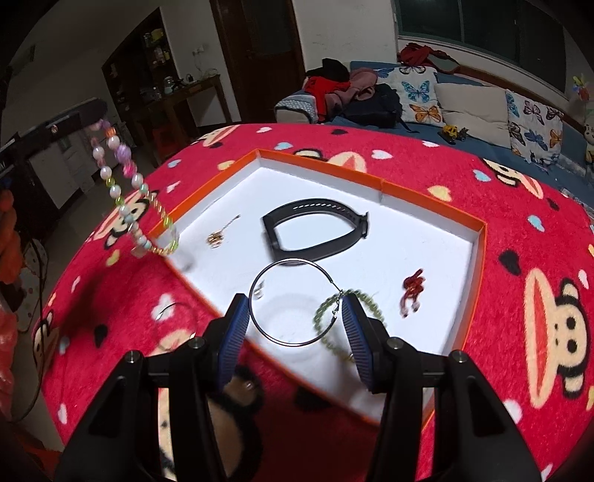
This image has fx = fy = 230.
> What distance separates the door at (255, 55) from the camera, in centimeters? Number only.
171.3
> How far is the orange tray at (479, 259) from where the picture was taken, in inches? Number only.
5.6
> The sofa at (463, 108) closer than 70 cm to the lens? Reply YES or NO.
NO
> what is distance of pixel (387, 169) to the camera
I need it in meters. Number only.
0.277
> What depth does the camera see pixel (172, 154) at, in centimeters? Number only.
227.1
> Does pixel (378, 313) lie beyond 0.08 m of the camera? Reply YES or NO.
YES
